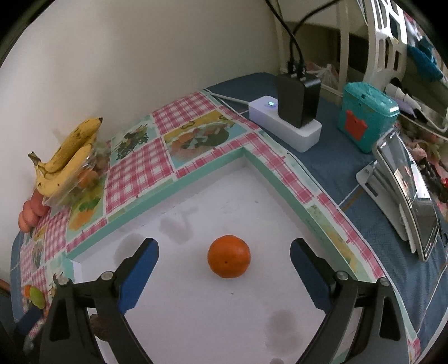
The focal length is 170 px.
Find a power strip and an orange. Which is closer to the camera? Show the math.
Power strip: at (263, 112), depth ≈ 22.7 cm
Orange: at (229, 254), depth ≈ 12.5 cm
Comparison: 12.5 < 22.7
Closer: orange
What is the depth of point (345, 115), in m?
0.188
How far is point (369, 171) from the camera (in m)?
0.150
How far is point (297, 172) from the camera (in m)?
0.187
